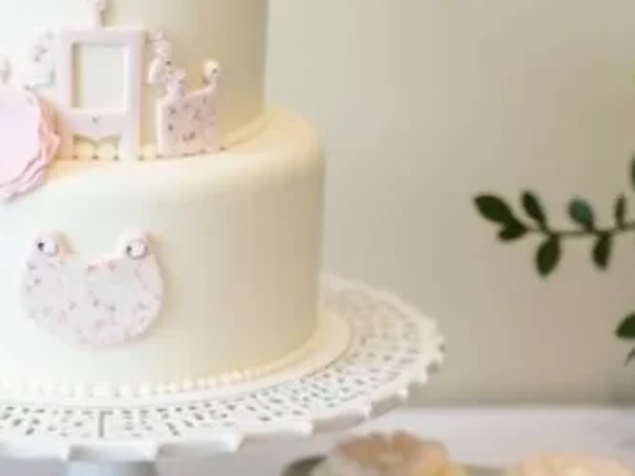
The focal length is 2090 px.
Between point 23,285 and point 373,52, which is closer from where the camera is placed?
point 23,285

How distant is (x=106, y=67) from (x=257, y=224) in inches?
4.7

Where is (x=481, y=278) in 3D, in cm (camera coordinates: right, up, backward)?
(12, -3, -155)

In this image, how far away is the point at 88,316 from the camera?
3.65ft

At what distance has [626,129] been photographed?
153 centimetres

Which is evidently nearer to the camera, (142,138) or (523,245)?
(142,138)

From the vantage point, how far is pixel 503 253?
61.1 inches

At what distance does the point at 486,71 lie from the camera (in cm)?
150

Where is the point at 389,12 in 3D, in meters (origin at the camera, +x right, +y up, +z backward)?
(0.05, 0.16, -1.48)

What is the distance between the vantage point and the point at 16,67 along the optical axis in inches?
44.0

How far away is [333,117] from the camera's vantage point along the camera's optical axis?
150 centimetres

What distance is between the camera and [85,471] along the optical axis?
1244mm

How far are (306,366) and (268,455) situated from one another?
31cm

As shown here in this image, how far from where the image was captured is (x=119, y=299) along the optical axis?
1111 millimetres

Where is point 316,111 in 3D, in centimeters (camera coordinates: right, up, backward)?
(0, 9, -149)

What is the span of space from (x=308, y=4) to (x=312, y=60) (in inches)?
1.6

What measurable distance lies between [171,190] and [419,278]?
1.53 feet

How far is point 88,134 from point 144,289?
89mm

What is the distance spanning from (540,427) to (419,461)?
0.24 metres

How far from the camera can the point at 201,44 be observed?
3.72 feet

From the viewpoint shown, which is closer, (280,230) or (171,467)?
(280,230)
